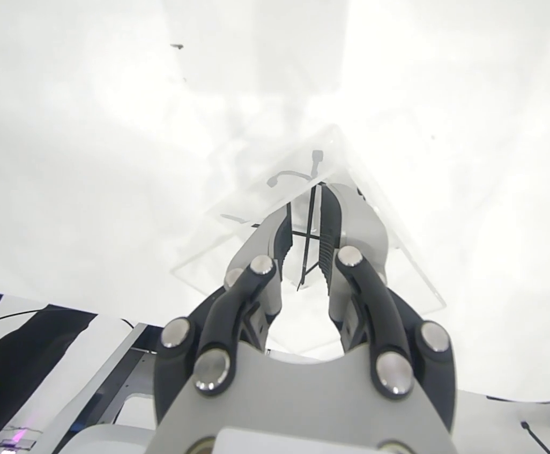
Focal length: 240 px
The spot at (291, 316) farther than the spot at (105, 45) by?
10.9 centimeters

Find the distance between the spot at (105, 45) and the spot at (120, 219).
9.5 centimeters

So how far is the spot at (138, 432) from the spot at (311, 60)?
51.7 centimeters

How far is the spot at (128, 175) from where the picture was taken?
13.8 centimeters

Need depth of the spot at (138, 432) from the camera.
40.5 centimeters

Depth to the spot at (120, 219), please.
16.0 centimeters

